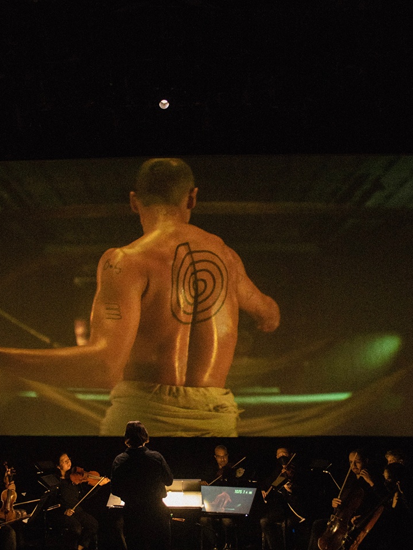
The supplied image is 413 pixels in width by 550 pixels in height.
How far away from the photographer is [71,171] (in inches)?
315

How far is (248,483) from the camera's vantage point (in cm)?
580

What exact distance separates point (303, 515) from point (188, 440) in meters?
1.73

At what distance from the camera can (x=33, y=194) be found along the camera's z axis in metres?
7.93

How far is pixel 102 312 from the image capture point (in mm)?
7698

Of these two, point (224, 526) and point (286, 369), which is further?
point (286, 369)

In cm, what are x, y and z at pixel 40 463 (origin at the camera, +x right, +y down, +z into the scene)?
(-139, 157, 574)

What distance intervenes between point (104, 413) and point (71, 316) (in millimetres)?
1131

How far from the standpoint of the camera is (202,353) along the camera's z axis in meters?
7.67

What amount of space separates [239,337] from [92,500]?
2454 millimetres

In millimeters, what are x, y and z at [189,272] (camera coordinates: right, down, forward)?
(-191, -21, 7811)

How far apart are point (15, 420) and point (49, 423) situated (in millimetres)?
373

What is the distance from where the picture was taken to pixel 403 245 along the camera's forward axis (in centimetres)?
784

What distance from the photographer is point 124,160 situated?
8040 mm

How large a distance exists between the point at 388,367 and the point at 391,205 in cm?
179

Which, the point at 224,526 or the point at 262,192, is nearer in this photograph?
the point at 224,526

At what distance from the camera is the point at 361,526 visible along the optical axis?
534 centimetres

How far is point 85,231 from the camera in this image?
309 inches

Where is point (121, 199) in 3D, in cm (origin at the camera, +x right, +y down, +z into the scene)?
(-96, -85, 795)

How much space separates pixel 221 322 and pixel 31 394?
7.32ft
